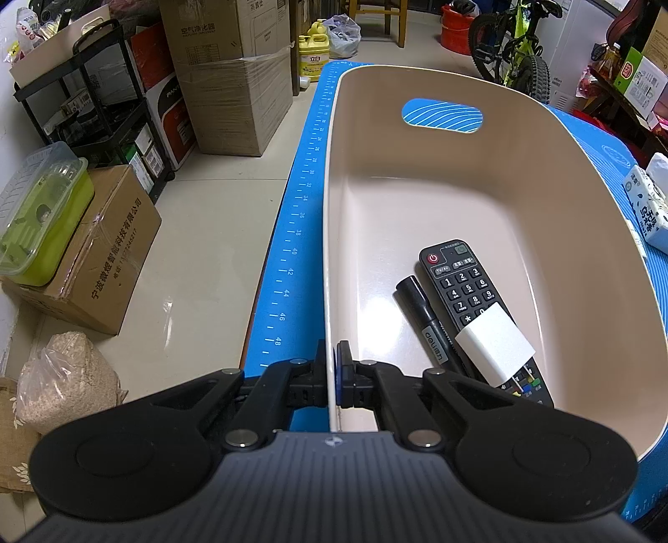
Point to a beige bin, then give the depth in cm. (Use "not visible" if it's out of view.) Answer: (521, 179), 26.2cm
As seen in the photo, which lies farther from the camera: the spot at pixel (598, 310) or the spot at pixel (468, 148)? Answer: the spot at pixel (468, 148)
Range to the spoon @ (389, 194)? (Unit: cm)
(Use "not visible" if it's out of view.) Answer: not visible
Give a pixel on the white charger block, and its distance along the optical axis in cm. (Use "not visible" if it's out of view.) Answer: (494, 348), 17.5cm
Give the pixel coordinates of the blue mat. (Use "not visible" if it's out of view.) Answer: (292, 234)
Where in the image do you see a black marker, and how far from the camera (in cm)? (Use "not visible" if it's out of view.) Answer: (421, 318), 22.4cm
